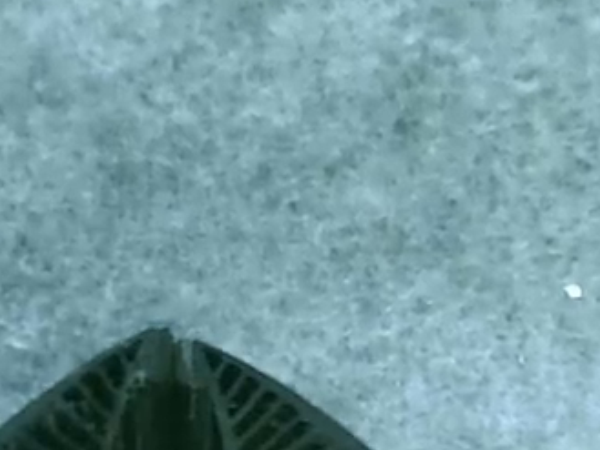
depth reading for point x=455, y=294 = 13.0 centimeters
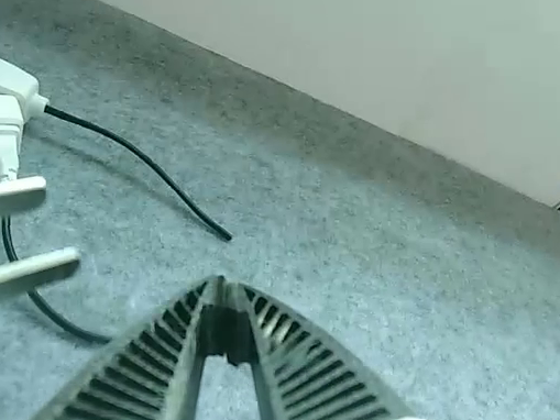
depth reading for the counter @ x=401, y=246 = 37.4 centimeters
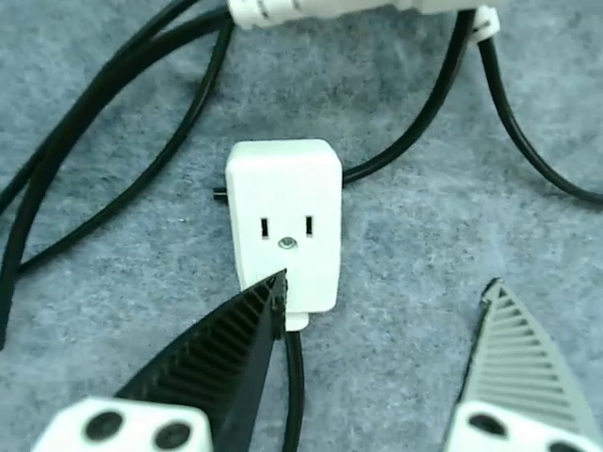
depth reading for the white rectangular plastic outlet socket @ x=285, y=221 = 11.6 centimeters
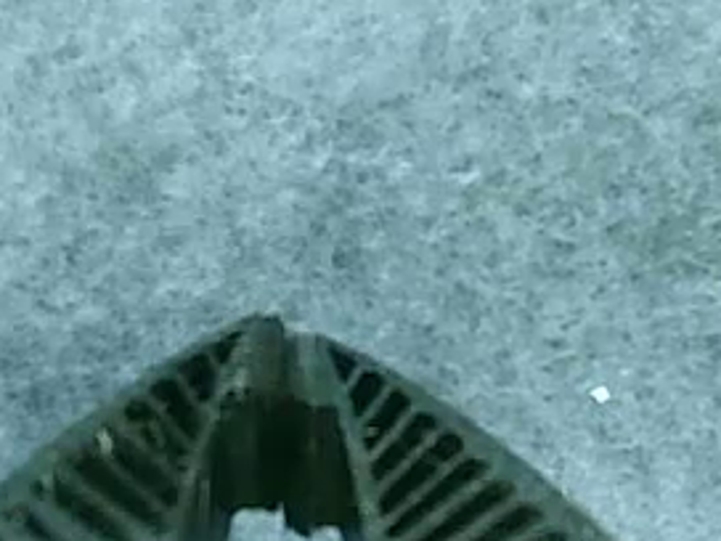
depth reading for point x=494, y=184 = 16.0 centimeters
